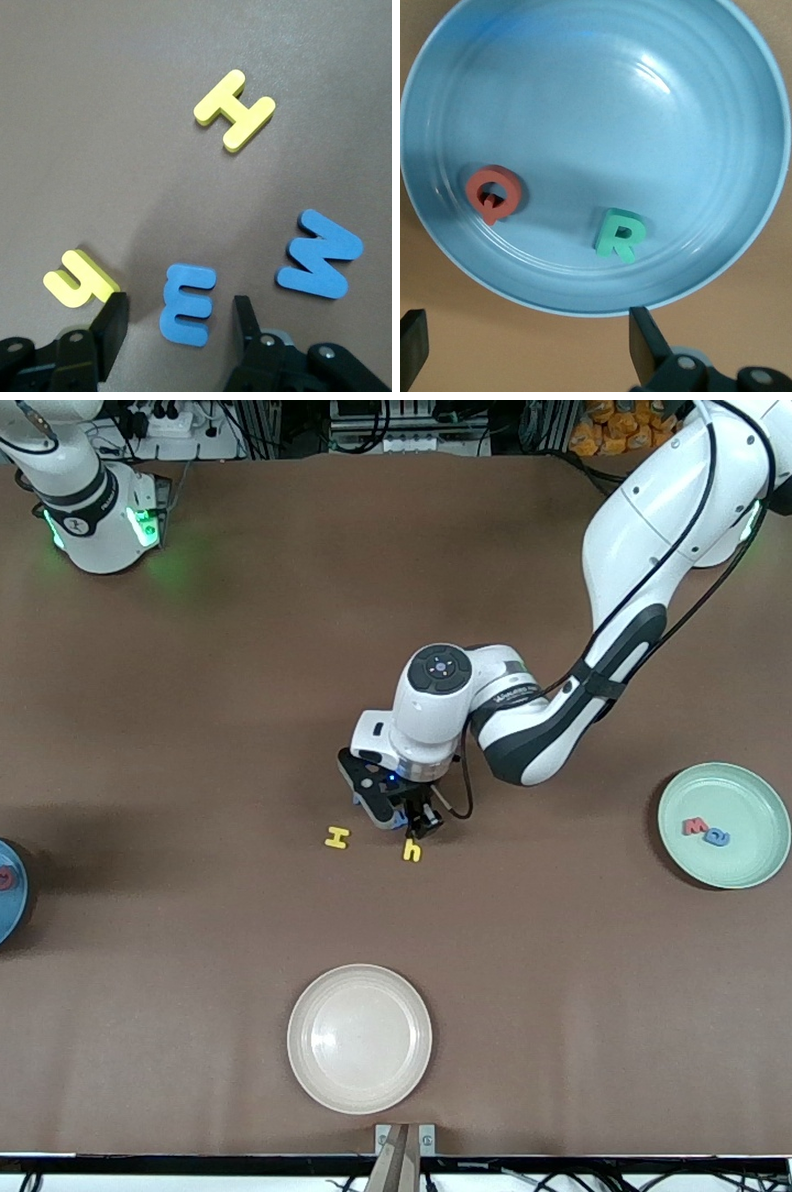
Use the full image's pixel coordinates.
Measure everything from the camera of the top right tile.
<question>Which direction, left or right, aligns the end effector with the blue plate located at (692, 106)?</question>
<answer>right</answer>
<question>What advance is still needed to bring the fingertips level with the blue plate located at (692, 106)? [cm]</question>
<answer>2.4</answer>
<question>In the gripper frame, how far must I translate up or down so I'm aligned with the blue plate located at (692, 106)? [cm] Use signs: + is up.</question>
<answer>9.9</answer>
